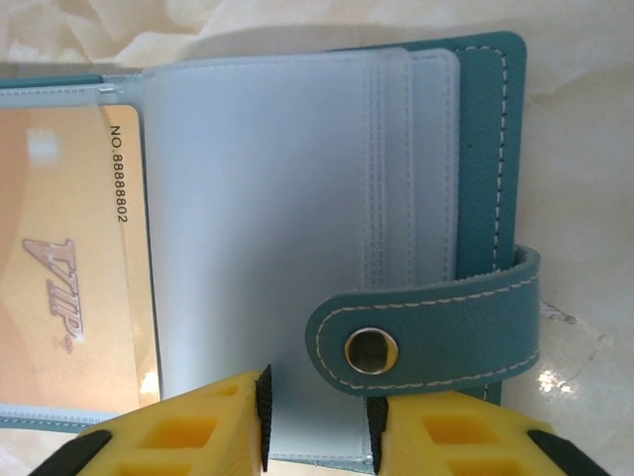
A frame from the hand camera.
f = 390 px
Q: Find which of the strap and the thin orange-tan credit card lies farther from the camera.
A: thin orange-tan credit card
Q: Would a 0.3 inches slot accommodate the strap widthwise?
A: No
Q: how long is the strap
Answer in inches.
A: 1.7
